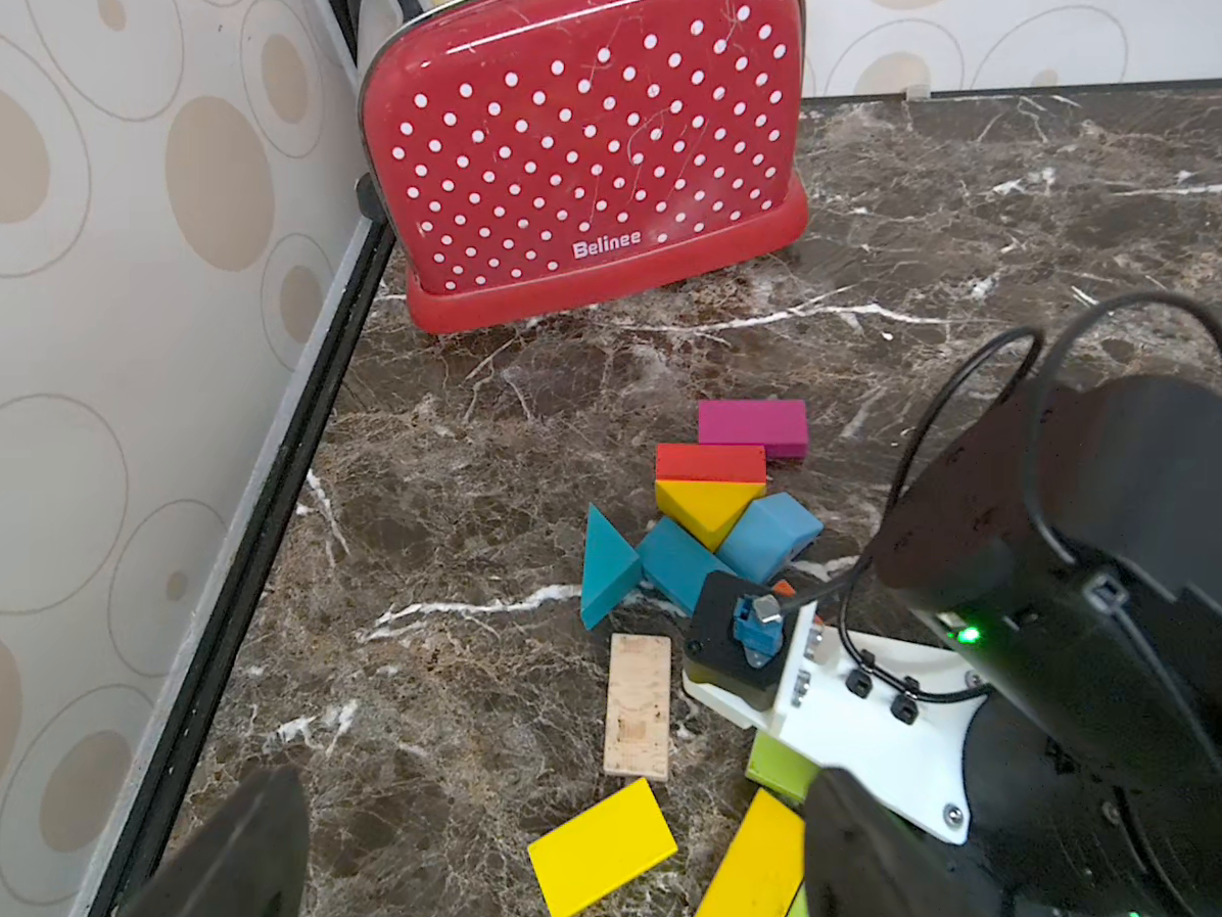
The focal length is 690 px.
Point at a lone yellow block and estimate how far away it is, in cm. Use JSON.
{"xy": [600, 851], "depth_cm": 29.8}
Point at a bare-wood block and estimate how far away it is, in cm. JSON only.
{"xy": [639, 705], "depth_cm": 32.6}
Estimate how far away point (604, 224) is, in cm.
42.2
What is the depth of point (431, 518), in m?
0.416
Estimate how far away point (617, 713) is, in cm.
32.6
